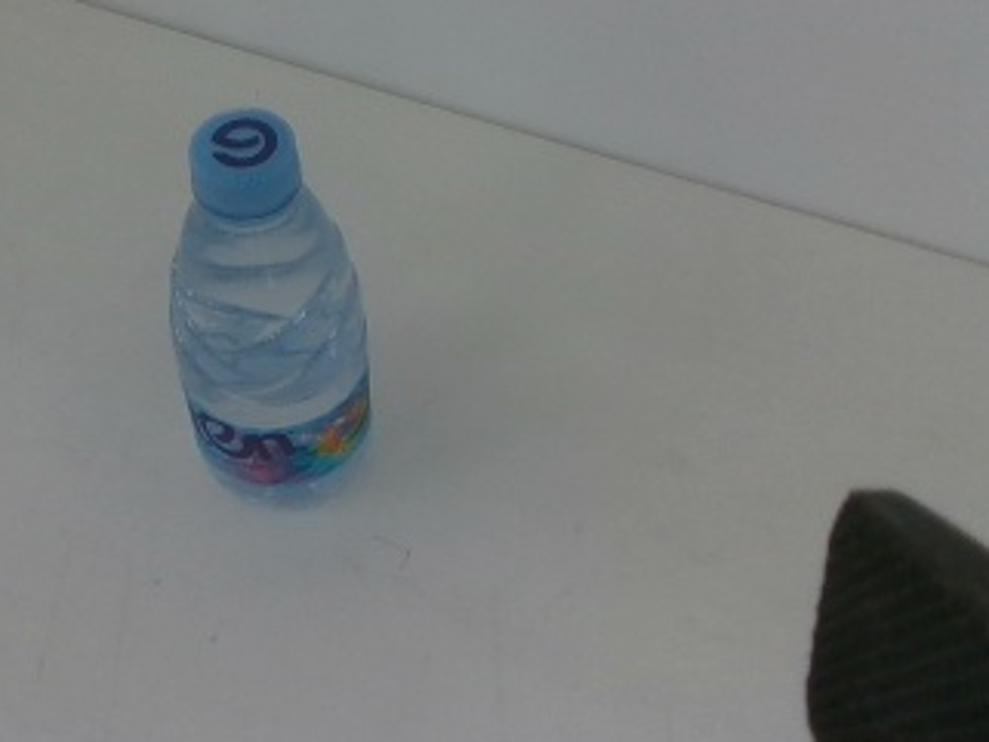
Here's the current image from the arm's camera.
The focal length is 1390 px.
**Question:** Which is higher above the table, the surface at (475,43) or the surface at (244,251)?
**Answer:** the surface at (244,251)

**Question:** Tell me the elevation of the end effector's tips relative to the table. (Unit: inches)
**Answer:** 13.0 inches

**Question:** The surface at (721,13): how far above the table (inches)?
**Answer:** 3.7 inches

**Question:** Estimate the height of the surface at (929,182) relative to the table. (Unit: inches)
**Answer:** 1.4 inches

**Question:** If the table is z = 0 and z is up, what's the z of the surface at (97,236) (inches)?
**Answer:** 0.0 inches

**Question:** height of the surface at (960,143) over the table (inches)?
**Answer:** 2.3 inches

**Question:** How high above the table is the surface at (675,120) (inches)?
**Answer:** 1.2 inches

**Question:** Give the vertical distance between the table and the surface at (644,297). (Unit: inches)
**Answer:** 0.0 inches

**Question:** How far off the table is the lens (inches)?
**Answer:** 17.4 inches

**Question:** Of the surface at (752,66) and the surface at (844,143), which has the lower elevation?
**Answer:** the surface at (844,143)

